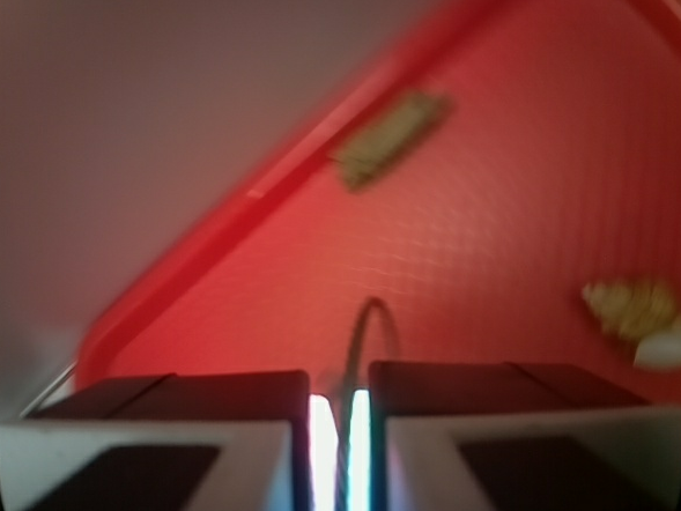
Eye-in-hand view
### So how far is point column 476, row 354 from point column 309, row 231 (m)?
roughly 0.107 metres

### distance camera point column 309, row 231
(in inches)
The depth is 8.2 inches.

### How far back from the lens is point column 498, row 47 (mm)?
186 millimetres.

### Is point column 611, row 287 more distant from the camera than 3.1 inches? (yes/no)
Yes.

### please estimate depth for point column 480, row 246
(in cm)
18.9 centimetres from the camera.

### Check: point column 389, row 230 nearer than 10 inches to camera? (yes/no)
Yes.

